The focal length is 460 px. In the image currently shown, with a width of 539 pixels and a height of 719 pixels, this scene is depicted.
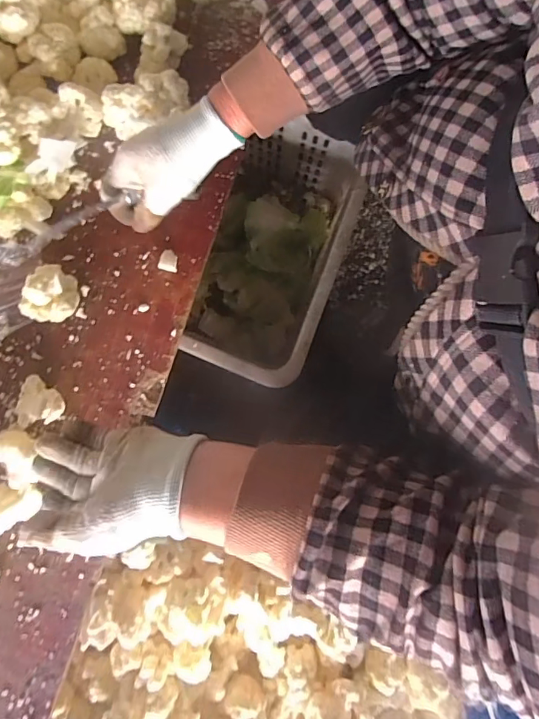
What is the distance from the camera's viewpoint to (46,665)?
0.487 meters

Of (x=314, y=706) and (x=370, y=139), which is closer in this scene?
(x=370, y=139)

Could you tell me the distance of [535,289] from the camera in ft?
0.756

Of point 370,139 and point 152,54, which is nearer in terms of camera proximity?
point 370,139

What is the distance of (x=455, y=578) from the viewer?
30.5cm

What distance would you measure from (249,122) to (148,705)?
1.816 ft

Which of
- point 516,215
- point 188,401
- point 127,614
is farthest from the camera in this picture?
point 188,401

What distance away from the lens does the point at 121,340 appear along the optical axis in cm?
48.3

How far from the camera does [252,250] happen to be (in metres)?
0.746

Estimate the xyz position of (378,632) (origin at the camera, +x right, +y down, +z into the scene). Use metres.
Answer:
(0.062, 0.146, 0.331)

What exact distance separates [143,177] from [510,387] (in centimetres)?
30.0

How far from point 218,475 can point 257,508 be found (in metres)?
0.036

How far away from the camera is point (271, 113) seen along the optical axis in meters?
0.340

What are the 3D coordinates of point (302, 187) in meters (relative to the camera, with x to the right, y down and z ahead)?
(0.062, -0.333, 0.814)

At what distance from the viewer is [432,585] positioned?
30.9 cm

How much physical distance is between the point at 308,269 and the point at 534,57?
2.063 ft

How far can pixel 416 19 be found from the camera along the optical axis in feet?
0.928

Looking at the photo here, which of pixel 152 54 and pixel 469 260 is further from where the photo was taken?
pixel 152 54

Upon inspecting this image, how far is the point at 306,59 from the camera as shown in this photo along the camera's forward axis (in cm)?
29.5

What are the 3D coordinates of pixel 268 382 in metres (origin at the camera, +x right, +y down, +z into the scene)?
(-0.003, 0.011, 0.565)

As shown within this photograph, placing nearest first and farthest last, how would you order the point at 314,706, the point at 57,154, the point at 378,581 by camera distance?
the point at 378,581 → the point at 57,154 → the point at 314,706

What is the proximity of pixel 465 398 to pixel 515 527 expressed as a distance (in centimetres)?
6.5

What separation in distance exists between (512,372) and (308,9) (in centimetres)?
27.8
